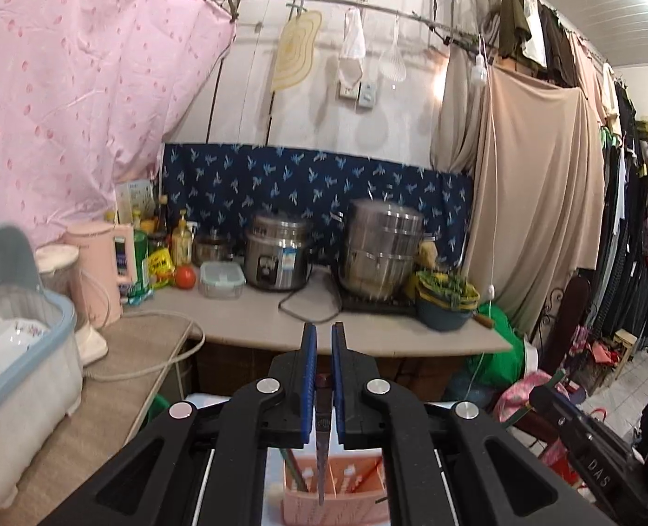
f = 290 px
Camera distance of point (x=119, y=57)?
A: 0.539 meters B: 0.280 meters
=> A
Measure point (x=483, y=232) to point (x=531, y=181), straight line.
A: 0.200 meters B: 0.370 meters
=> B
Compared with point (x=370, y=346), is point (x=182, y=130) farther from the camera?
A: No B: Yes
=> B
